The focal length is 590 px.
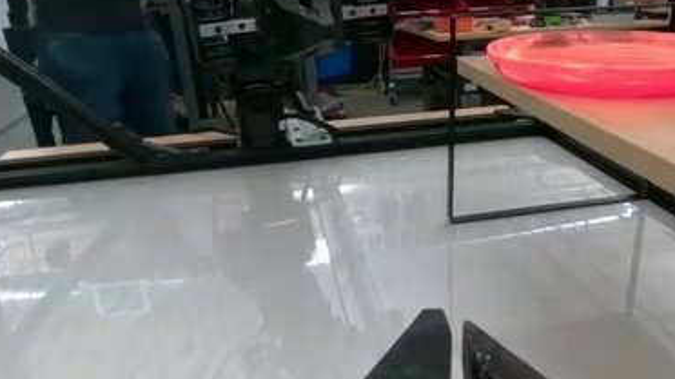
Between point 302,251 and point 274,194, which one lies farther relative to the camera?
point 274,194

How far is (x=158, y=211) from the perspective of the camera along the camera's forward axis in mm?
591

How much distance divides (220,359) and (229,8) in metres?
0.315

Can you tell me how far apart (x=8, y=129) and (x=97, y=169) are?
3.133 meters

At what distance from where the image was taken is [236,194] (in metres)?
0.619

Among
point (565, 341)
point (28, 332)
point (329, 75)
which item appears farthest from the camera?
point (329, 75)

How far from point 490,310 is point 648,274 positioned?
0.434 ft

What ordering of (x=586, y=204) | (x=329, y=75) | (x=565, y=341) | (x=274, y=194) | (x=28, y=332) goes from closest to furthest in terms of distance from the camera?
1. (x=565, y=341)
2. (x=28, y=332)
3. (x=586, y=204)
4. (x=274, y=194)
5. (x=329, y=75)

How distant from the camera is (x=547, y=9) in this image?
10.487 feet

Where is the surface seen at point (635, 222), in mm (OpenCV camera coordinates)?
(265, 29, 499)

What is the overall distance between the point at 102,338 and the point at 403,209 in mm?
283

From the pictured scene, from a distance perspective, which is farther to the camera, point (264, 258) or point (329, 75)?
point (329, 75)

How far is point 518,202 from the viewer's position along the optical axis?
555mm

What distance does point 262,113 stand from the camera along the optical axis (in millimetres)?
709

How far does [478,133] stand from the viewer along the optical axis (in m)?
0.739

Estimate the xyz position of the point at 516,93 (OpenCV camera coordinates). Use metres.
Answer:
(0.112, -0.060, 0.363)

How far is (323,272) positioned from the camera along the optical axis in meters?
0.456

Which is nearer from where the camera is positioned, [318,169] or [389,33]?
[389,33]

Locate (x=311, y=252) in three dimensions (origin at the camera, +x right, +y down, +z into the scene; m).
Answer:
(-0.021, 0.053, 0.487)

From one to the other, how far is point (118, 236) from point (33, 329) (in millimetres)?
141

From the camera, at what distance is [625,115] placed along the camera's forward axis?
0.284 metres

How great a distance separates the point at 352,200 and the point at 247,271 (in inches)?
6.19

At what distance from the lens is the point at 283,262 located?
47.7 centimetres
